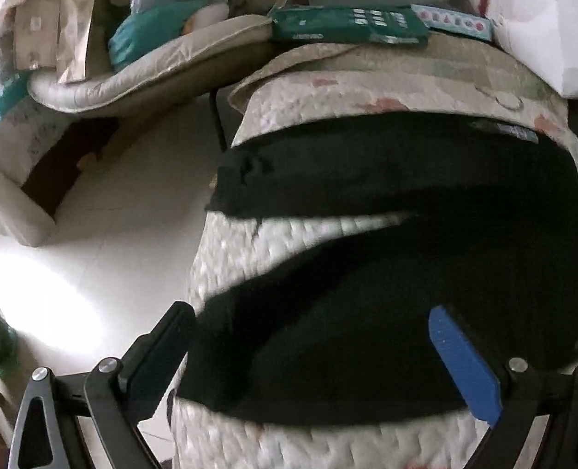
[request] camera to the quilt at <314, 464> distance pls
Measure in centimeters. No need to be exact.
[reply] 15 cm
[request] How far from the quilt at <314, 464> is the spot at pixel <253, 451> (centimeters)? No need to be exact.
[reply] 4 cm
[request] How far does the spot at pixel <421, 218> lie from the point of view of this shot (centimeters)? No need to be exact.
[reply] 25 cm
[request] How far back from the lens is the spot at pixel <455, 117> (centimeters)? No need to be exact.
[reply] 33 cm
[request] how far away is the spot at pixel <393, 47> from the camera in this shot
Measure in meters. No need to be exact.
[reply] 0.47 m
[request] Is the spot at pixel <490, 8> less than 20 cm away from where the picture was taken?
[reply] No
